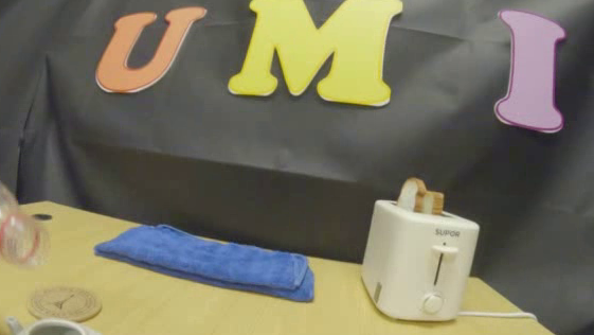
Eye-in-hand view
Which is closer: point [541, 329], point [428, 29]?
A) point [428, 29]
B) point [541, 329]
B) point [541, 329]

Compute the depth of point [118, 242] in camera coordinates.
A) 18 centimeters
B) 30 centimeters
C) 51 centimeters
C) 51 centimeters

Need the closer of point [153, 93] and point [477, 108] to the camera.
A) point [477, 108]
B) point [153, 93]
A) point [477, 108]

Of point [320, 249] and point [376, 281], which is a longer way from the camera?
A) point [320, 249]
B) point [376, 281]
A) point [320, 249]

